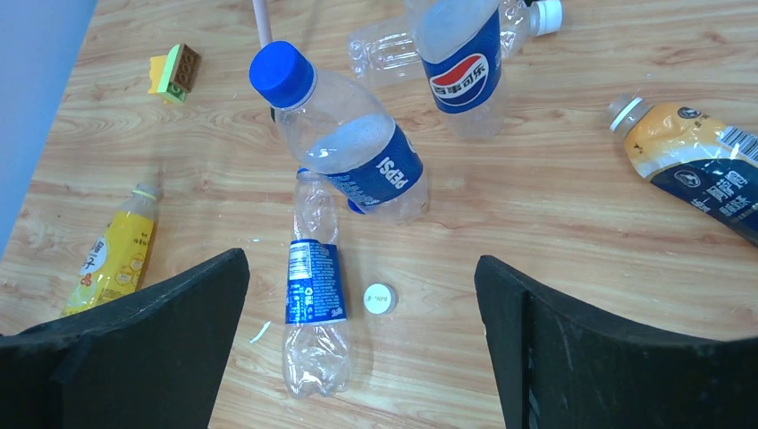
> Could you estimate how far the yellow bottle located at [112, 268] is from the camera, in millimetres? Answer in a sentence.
The camera is separated from the yellow bottle located at [112, 268] by 470 mm.
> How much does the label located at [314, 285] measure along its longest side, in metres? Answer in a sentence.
The estimate for the length of the label located at [314, 285] is 0.076 m.
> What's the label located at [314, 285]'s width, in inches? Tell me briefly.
The label located at [314, 285] has a width of 2.0 in.
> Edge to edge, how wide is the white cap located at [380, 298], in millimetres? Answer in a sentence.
Measured across, the white cap located at [380, 298] comes to 32 mm.
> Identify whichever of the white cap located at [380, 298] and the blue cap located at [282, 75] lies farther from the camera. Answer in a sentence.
For the white cap located at [380, 298] versus the blue cap located at [282, 75], the deeper object is the white cap.
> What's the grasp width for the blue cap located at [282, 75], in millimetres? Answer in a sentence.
Side to side, the width of the blue cap located at [282, 75] is about 32 mm.
